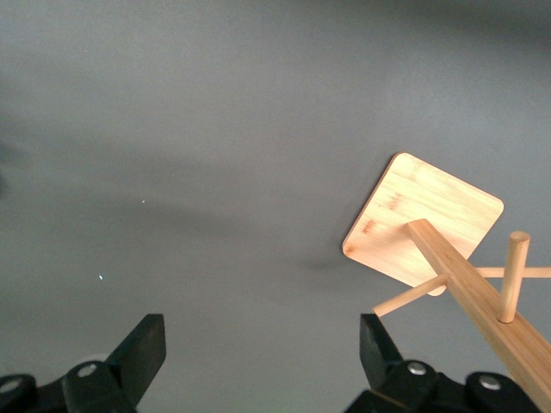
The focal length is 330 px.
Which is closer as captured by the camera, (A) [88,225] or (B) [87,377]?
(B) [87,377]

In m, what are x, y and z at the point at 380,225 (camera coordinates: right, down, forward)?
(0.138, 0.025, 0.450)

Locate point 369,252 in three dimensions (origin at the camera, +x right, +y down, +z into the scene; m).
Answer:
(0.128, 0.062, 0.464)

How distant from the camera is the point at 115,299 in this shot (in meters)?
0.533

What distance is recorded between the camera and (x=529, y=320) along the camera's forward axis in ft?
1.609

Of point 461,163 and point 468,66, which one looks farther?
point 461,163

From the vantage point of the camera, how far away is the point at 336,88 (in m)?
0.416

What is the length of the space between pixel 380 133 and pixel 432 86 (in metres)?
0.083

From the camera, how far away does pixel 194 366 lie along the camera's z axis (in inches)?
22.07

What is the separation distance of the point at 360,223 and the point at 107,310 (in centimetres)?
42.7

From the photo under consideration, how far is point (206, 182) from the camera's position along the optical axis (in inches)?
18.30

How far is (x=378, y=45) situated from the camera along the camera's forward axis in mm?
399

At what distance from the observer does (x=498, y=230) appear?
45.2 cm

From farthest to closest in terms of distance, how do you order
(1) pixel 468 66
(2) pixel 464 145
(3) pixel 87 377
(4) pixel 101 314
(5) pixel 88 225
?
(4) pixel 101 314 > (5) pixel 88 225 > (2) pixel 464 145 > (1) pixel 468 66 > (3) pixel 87 377

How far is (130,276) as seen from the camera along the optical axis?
0.519 meters

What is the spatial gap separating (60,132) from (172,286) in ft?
0.898

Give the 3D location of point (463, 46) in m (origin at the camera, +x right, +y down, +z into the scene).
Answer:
(0.221, -0.191, 0.392)

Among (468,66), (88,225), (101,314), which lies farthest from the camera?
(101,314)

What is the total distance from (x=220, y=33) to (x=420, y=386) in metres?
0.426

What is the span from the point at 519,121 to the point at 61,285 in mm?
702

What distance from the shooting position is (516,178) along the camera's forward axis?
0.431 metres

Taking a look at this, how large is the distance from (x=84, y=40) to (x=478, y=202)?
1.801 feet
